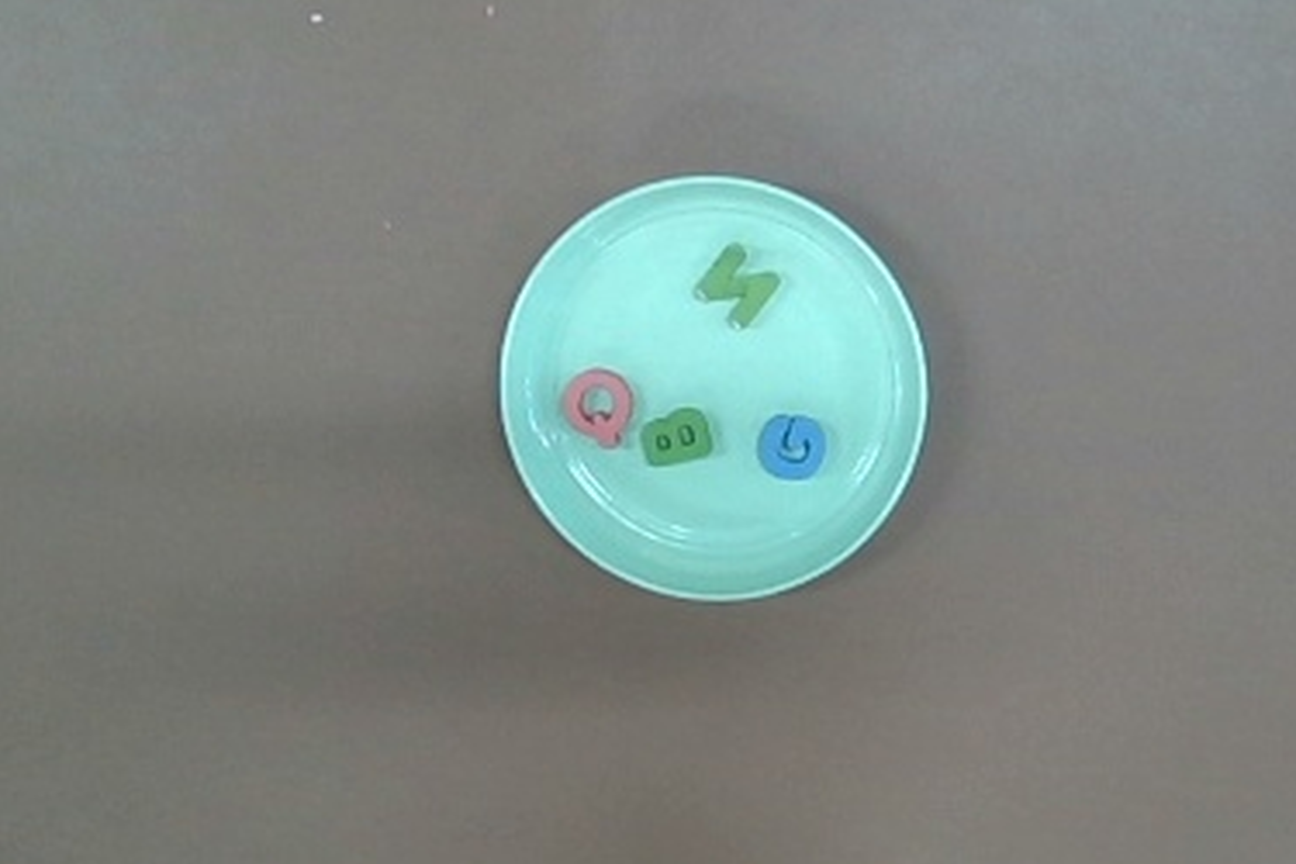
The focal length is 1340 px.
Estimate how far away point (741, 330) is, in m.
0.634
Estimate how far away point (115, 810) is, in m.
0.710
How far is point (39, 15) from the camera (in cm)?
62.0
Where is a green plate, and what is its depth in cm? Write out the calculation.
Pixel: (724, 305)
Endpoints: (502, 388), (924, 388)
Size in pixels = 924 - 502 = 422 px
Real size ≈ 19.7 cm
Depth = focal length * real size / size in pixels = 1340 * 19.7 / 422 = 62.6 cm
